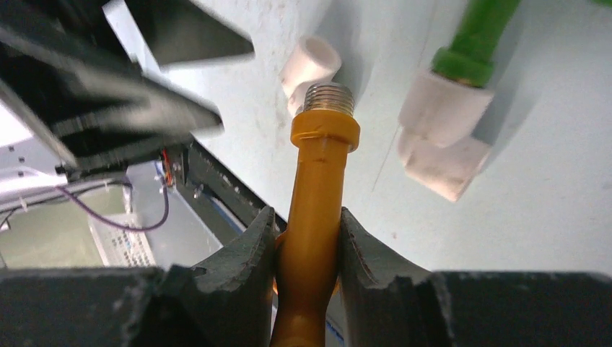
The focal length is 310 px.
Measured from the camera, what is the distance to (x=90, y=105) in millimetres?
153

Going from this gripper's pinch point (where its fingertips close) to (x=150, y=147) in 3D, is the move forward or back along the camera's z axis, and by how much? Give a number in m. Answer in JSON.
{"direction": "forward", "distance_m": 0.020}

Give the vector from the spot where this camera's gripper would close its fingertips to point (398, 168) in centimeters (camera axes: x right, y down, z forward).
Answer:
(6.2, -2.1, 6.0)

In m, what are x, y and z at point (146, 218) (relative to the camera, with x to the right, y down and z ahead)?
(-0.416, 0.115, 0.796)

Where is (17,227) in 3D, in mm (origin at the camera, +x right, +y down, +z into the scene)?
(-671, 123, 708)

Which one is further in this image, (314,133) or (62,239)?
(62,239)

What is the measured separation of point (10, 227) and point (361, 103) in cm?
88.0

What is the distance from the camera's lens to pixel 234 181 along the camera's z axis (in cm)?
38.8

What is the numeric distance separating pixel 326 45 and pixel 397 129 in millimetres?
75

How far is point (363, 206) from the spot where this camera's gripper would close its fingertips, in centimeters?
10.3

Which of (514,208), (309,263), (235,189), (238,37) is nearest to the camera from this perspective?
(309,263)

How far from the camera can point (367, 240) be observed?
9.8cm

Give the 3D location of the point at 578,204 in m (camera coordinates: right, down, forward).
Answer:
(0.127, 0.015, 0.144)

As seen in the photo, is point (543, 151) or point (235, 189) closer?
point (543, 151)

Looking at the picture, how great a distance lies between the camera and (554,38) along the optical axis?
13.4cm

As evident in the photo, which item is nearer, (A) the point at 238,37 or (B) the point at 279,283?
(B) the point at 279,283

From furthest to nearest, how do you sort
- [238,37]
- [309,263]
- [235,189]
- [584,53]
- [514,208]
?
[235,189] → [238,37] → [514,208] → [584,53] → [309,263]

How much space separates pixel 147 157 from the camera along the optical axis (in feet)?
1.737

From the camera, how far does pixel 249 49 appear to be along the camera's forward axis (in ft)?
0.734

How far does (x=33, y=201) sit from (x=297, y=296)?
87.8 centimetres

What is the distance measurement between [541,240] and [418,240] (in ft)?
0.237

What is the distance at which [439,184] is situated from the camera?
0.155 meters

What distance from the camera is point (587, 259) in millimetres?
147

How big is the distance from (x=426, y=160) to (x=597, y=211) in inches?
3.05

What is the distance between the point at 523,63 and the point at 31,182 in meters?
0.534

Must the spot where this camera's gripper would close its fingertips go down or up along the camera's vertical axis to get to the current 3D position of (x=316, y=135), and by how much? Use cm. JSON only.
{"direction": "up", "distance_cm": 3.2}

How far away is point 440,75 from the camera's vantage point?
142 mm
